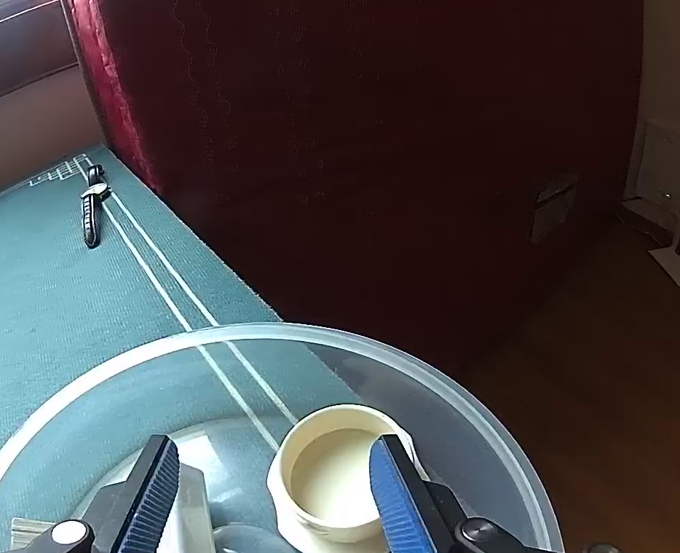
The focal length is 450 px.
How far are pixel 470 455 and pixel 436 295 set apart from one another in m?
0.660

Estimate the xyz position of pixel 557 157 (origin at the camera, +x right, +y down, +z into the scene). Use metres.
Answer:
(0.517, -0.287, 0.948)

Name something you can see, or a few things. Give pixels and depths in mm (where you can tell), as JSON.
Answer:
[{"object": "wristwatch", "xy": [93, 213], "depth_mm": 353}, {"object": "white plug adapter", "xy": [188, 526], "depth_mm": 129}, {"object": "cream round cap", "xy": [333, 482], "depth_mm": 154}, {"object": "clear plastic bowl", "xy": [469, 434]}]

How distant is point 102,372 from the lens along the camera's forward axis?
176mm

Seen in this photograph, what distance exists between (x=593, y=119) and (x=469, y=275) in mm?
658

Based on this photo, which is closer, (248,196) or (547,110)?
(248,196)

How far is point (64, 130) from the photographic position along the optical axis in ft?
1.763

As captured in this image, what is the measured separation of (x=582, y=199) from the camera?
115.3 centimetres

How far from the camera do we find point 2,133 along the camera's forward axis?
1.575ft

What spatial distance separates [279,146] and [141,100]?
0.526 feet

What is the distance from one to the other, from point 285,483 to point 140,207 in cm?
30.7

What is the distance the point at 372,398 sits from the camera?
19.1cm

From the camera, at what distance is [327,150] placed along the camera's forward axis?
52.5 centimetres

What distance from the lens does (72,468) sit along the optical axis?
0.160 meters

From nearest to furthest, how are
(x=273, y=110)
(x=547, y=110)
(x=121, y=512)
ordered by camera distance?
(x=121, y=512) < (x=273, y=110) < (x=547, y=110)

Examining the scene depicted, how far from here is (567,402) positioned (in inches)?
38.36

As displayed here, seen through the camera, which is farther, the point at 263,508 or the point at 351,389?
the point at 351,389

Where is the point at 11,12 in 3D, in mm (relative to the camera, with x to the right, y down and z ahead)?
(-472, -430, 459)
